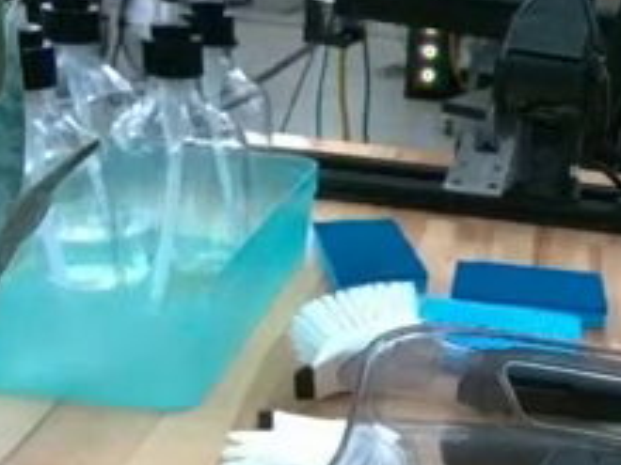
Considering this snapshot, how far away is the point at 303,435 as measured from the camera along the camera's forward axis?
0.470m

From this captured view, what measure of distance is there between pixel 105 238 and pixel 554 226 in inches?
14.52

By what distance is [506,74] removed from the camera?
732 millimetres

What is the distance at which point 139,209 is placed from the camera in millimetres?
549

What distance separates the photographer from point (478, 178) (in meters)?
0.786

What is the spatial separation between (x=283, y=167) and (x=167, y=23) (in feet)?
0.537

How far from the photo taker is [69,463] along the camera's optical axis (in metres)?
0.469

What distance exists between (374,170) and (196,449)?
408mm

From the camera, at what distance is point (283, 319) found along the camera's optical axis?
0.598 m

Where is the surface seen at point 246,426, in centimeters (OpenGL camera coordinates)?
(-3.2, -10.3, -49.3)

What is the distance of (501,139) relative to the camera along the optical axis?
0.828 meters

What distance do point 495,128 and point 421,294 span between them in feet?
0.861

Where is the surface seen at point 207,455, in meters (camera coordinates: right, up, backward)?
(-0.050, -0.112, -0.471)

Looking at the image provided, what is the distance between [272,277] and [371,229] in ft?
0.355

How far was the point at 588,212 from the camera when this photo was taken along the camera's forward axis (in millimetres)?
744

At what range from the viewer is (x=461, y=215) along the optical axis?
2.532 ft

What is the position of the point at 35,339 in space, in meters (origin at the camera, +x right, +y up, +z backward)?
(-0.138, -0.057, -0.512)

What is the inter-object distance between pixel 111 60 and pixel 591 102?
15.06 inches
